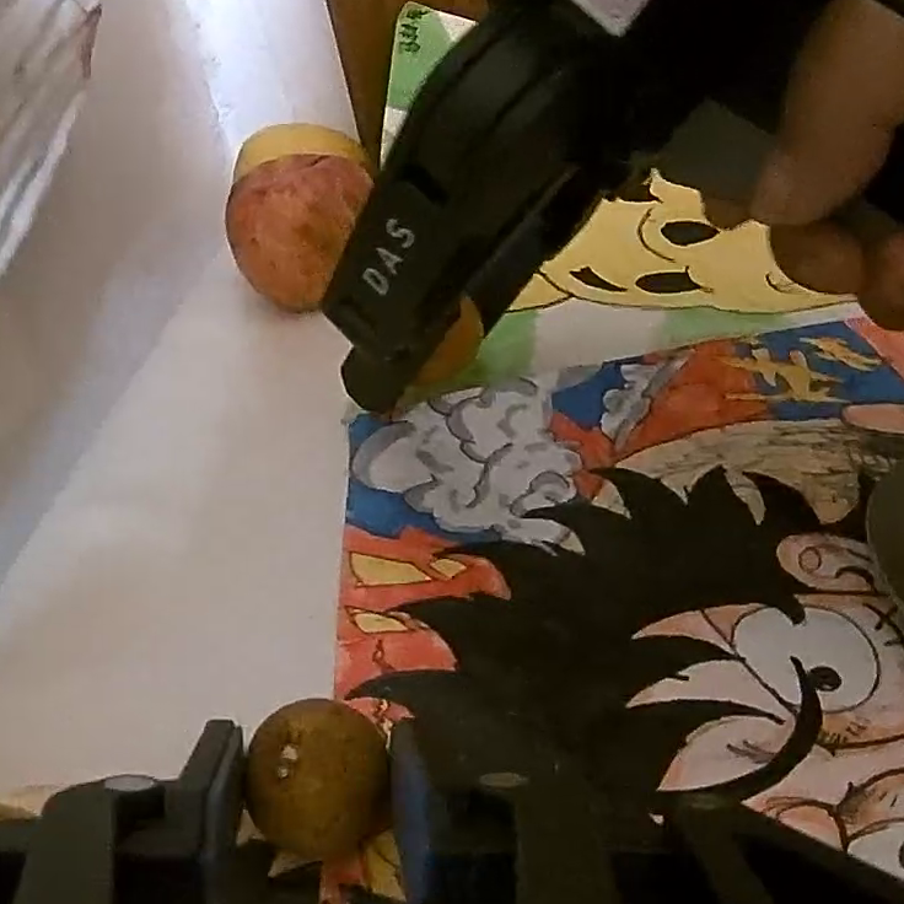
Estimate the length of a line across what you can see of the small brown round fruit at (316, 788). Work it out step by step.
True size: about 2.7 cm
Edges: (313, 863), (320, 697)
Size in pixels = sqrt((320 - 313)^2 + (863 - 697)^2) = 166 px
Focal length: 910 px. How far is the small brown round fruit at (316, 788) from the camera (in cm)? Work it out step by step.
Depth = focal length * true size / size in pixels = 910 * 2.7 / 166 = 14.8 cm
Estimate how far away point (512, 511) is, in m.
0.227
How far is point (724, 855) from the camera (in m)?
0.079
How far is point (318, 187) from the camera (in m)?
0.327
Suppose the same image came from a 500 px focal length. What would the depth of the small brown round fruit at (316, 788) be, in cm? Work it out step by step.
Depth = focal length * true size / size in pixels = 500 * 2.7 / 166 = 8.1 cm
